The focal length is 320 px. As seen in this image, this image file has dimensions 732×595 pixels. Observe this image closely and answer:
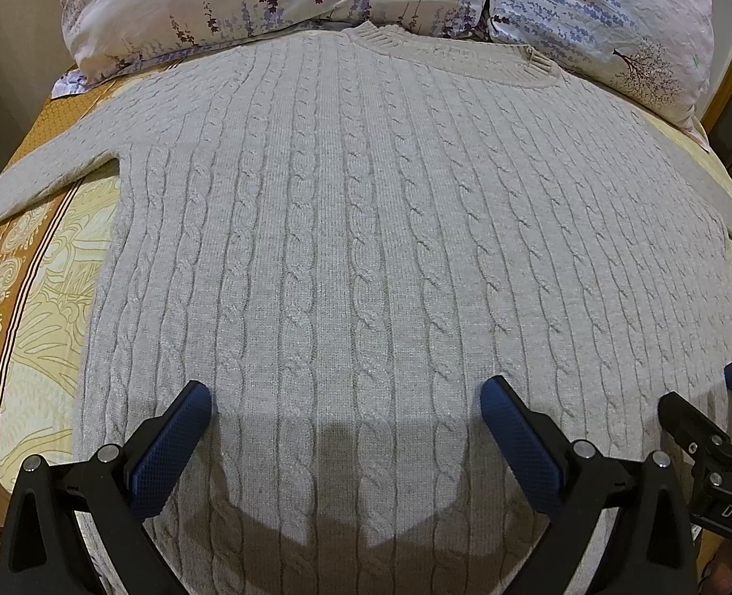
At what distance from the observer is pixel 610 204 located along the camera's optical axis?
0.158 metres

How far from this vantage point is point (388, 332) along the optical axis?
0.118 meters

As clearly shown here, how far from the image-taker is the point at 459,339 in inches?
4.64

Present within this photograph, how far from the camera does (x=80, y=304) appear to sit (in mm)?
118

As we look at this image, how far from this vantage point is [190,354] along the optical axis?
0.109m

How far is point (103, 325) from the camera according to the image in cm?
10.7

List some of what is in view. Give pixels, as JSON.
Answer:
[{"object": "light grey cable-knit sweater", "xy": [347, 239]}]

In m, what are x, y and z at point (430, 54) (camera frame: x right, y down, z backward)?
(0.060, -0.210, -0.222)

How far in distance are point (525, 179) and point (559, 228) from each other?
35 mm

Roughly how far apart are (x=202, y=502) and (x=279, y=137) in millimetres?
178

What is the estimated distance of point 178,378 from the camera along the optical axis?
10.5 cm

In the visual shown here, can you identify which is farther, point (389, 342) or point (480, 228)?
point (480, 228)

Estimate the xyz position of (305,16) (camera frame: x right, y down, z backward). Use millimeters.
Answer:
(-55, -283, -231)

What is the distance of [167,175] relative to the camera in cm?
13.9

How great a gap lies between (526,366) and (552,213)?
8.7 centimetres

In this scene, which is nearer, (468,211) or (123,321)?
(123,321)

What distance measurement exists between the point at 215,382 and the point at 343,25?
1.126 ft

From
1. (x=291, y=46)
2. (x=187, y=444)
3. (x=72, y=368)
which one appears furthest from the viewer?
(x=291, y=46)
